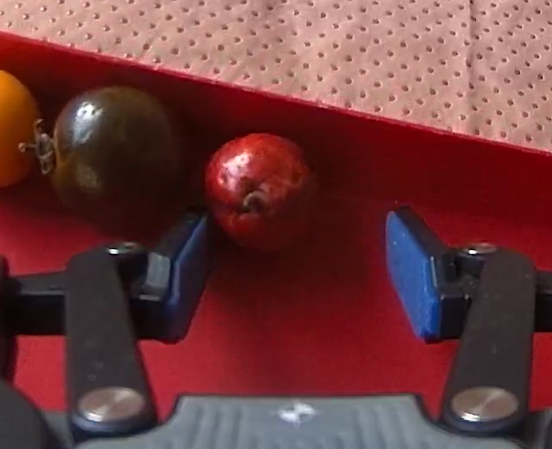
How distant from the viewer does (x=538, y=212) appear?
0.19m

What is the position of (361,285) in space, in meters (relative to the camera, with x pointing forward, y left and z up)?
(0.180, -0.024, -0.018)

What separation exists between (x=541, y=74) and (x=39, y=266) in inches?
7.40

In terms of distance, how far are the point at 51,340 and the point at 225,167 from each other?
65 mm

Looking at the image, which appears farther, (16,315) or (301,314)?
(301,314)

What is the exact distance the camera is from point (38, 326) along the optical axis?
9.9 centimetres

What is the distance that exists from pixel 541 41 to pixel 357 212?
0.11 meters

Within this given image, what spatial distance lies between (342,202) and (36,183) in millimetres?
90

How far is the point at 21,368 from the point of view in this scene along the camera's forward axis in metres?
0.15

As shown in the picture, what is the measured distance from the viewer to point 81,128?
5.98 inches

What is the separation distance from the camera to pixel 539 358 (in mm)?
171

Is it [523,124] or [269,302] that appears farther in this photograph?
[523,124]

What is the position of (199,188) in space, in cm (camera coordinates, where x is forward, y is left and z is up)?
(17.7, 2.1, 1.0)

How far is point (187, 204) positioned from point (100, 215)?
0.081 ft

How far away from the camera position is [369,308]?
0.18 m

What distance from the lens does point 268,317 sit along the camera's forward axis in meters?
0.17

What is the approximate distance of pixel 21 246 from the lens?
0.557 feet

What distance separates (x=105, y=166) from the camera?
0.505 feet

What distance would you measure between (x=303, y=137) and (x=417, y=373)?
73 mm

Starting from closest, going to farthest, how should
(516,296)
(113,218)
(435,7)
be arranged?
1. (516,296)
2. (113,218)
3. (435,7)

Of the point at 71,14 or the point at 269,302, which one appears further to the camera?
the point at 71,14

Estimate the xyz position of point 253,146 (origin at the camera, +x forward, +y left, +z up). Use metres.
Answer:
(0.157, 0.006, 0.019)

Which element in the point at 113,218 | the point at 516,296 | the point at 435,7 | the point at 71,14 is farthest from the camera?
the point at 435,7
